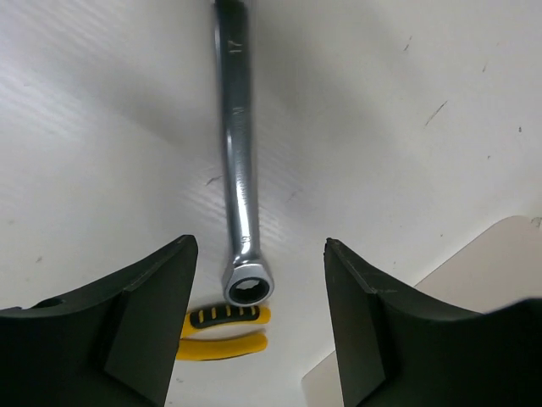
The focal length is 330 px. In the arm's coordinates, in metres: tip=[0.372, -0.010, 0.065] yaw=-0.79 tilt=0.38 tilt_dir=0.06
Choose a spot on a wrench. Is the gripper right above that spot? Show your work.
Wrench: pixel (237, 170)
Spot straight below the gripper: (239, 189)
Error right in the image: about -0.001 m
Error up in the image: about 0.012 m
Image right, in the arm's axes = (cos(yaw), sin(yaw)) = (cos(-0.79), sin(-0.79)) = (0.704, -0.710)
Image up, in the arm's axes = (-sin(yaw), cos(yaw)) = (0.710, 0.704)
Move = error right * image right + error up * image up = -0.001 * (0.704, -0.710) + 0.012 * (0.710, 0.704) = (0.008, 0.009) m
Goal = tip + move = (0.372, -0.010) + (0.008, 0.009) = (0.380, -0.001) m
Length of the move = sqrt(0.008^2 + 0.009^2) = 0.012 m
Lined up (within 0.02 m)? 0.012 < 0.02, so yes
